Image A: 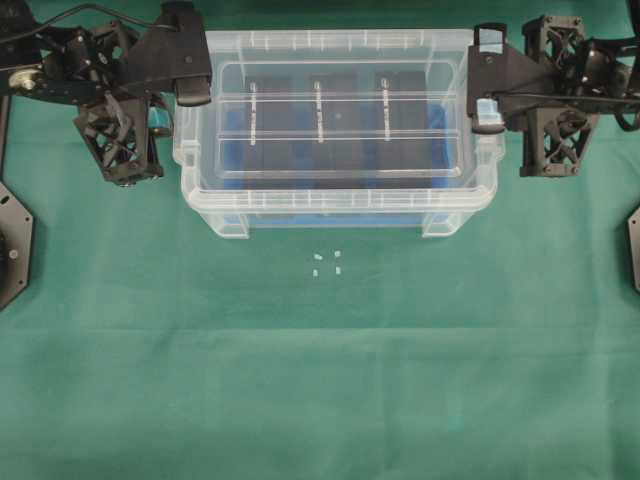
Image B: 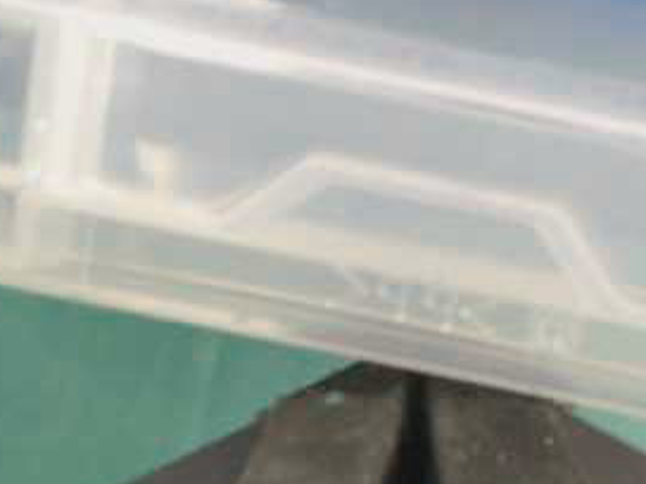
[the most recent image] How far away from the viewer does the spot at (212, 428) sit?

31.0 cm.

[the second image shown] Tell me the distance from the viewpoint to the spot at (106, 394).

31.1 cm.

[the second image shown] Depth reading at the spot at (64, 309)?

30.8 cm.

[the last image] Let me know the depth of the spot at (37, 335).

31.0 cm.

